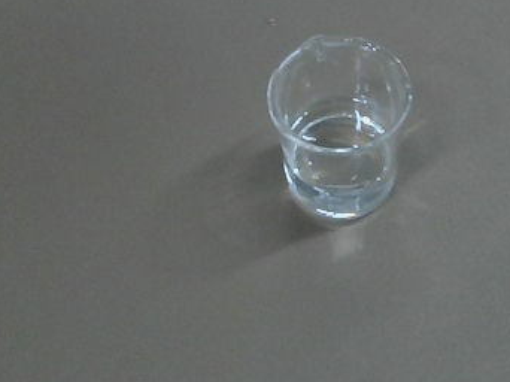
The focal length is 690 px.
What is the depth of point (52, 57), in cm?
32.7
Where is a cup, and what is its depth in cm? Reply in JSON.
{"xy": [348, 155], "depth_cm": 24.3}
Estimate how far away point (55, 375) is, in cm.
24.9
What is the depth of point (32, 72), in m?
0.322
